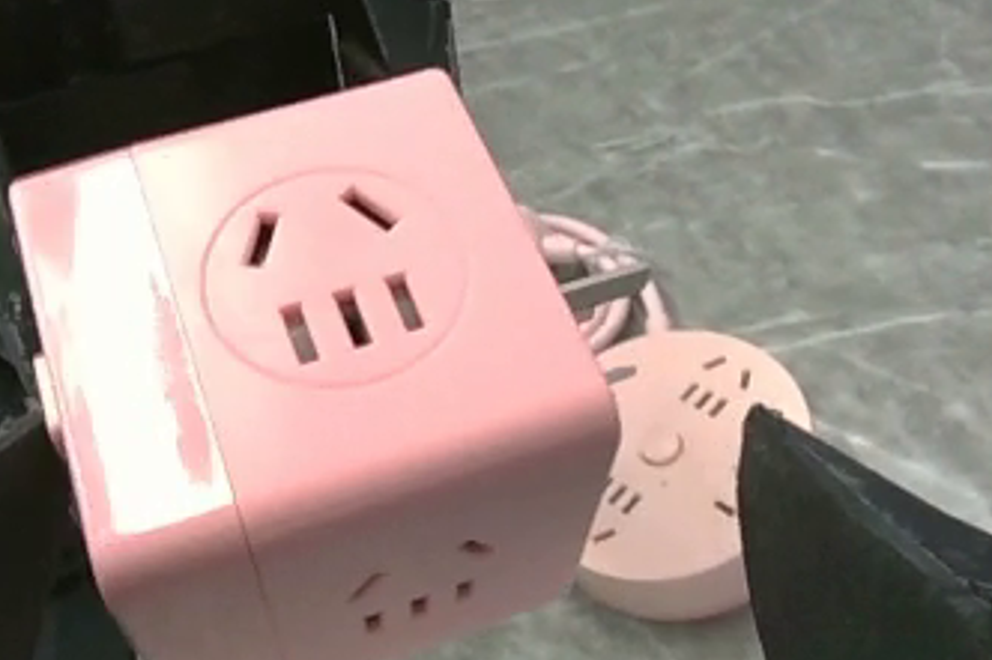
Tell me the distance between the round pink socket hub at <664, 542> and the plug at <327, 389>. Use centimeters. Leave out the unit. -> 27.0
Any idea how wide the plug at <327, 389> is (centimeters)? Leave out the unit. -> 5.7
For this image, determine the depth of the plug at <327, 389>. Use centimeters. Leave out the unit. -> 12.8
